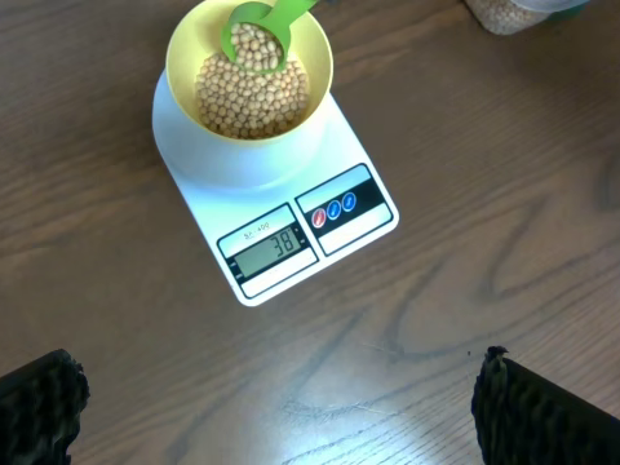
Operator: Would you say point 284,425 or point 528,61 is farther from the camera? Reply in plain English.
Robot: Probably point 528,61.
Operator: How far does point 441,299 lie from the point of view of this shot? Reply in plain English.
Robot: Approximately 14.3 in.
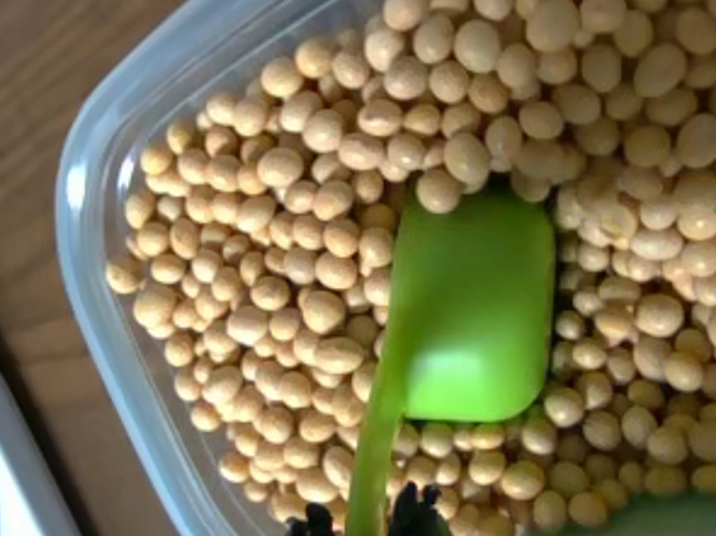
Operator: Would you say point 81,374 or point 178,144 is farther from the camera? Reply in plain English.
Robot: Probably point 81,374.
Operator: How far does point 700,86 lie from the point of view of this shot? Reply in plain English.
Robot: Approximately 4.4 in.
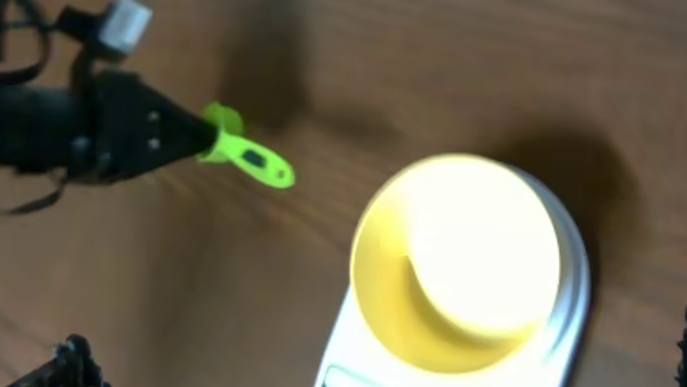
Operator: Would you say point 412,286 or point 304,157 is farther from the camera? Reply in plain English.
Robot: Probably point 304,157.
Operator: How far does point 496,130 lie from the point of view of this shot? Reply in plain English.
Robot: Approximately 15.9 in.
